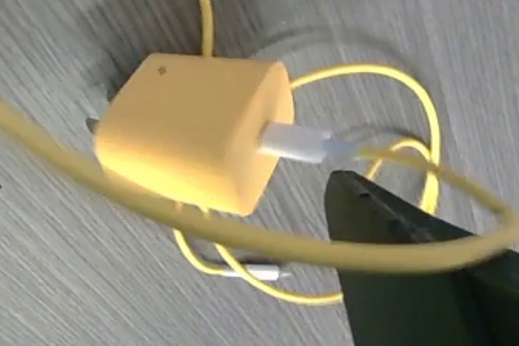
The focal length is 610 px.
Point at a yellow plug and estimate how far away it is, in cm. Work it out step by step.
Position in the image: (180, 131)
Endpoints: (175, 198), (212, 57)
Size in the image = √((212 − 175)² + (198 − 57)²) = 146 px
Physical size ≈ 4.0 cm
Distance from the camera = focal length × physical size ÷ size in the image = 610 × 4.0 ÷ 146 = 16.7 cm
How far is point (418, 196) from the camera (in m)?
0.25
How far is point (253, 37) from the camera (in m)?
0.20
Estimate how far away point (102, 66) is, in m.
0.19
